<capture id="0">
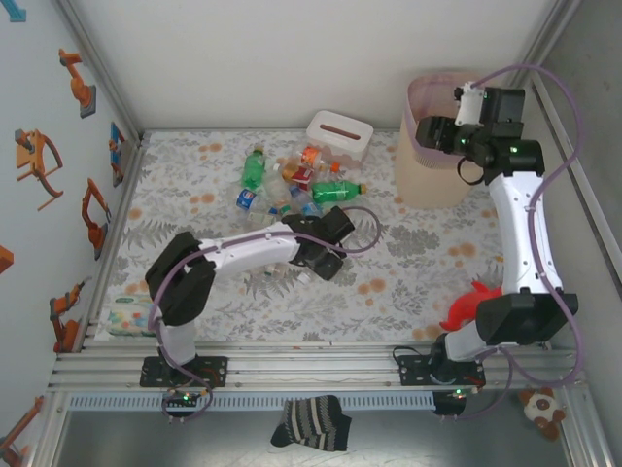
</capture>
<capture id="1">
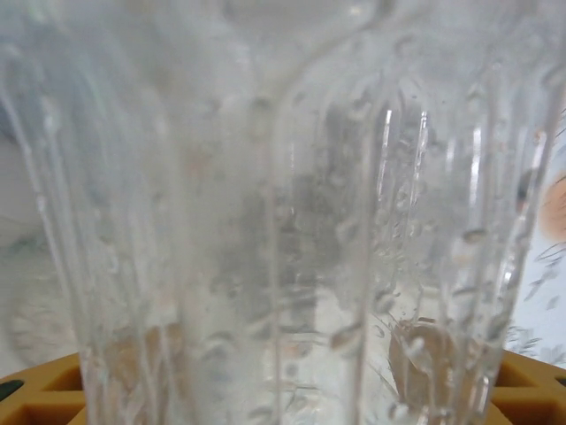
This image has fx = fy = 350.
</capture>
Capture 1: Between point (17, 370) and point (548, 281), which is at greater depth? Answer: point (17, 370)
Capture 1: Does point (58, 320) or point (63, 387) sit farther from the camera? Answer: point (58, 320)
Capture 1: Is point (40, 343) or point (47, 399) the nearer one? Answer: point (47, 399)
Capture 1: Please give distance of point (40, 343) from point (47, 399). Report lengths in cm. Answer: 14.3cm
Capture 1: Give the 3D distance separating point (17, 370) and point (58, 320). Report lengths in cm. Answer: 3.5cm
